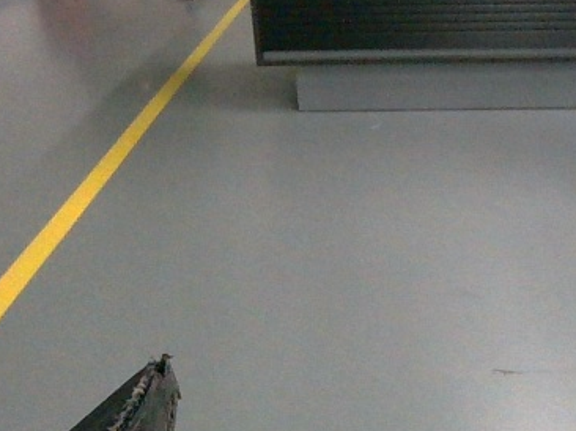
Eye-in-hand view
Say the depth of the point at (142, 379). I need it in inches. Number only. 3.7
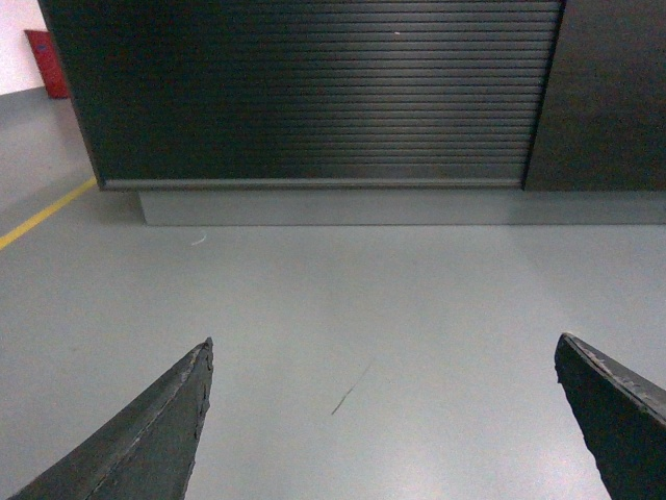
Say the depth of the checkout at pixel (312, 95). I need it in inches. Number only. 46.1
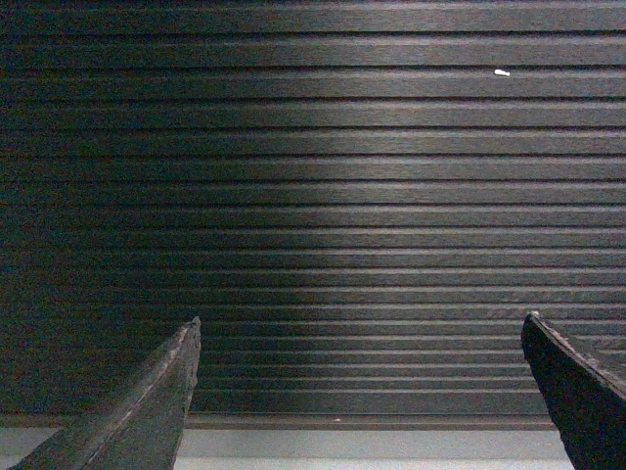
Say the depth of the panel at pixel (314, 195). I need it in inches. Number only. 13.4
